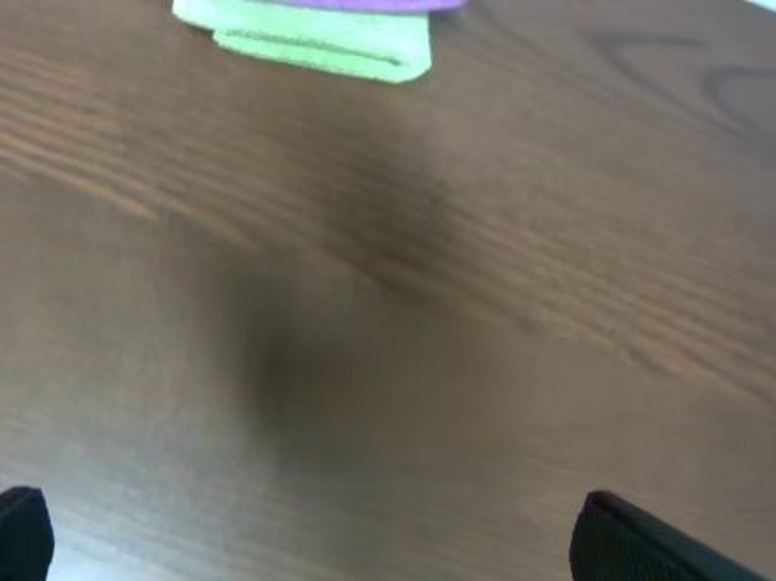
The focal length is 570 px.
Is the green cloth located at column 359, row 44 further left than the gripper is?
nope
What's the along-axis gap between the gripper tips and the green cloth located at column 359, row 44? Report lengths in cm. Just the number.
33
